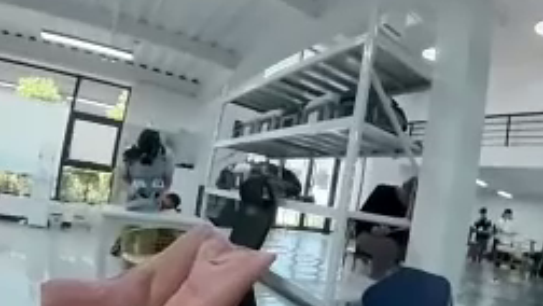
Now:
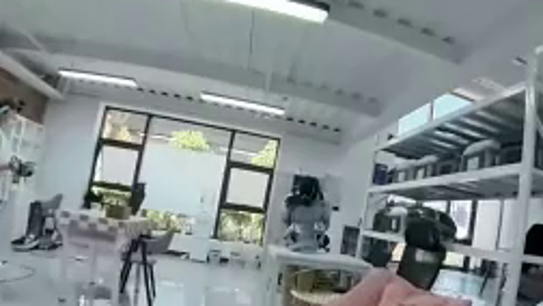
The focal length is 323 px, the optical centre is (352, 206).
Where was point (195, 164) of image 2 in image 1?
[40, 116]
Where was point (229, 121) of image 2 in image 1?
[74, 66]
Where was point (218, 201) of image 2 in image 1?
[60, 157]
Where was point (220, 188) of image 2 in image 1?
[62, 142]
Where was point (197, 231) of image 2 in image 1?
[35, 192]
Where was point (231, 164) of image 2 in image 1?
[75, 115]
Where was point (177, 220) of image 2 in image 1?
[16, 180]
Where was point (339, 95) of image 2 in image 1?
[195, 43]
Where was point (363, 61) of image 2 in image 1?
[221, 6]
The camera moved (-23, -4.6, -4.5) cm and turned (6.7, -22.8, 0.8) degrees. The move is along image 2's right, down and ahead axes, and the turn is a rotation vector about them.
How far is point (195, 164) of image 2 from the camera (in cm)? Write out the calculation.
Match in image 1: (40, 116)
Lens distortion: too large to triangulate
Estimated depth ~ 470.6 cm
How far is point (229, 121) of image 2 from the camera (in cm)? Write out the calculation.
Match in image 1: (74, 66)
Lens distortion: too large to triangulate
Estimated depth ~ 482.4 cm
